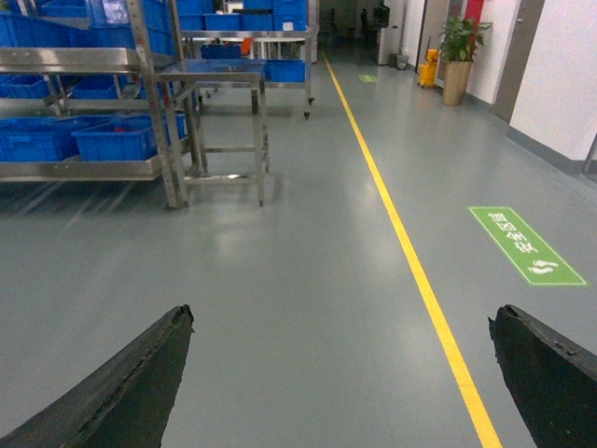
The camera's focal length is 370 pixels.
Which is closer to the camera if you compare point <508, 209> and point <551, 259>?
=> point <551, 259>
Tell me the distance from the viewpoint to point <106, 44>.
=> 6.9 ft
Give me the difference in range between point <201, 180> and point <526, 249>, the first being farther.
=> 1.0 ft
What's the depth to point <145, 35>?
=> 5.8 ft
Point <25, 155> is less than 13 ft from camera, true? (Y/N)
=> Y
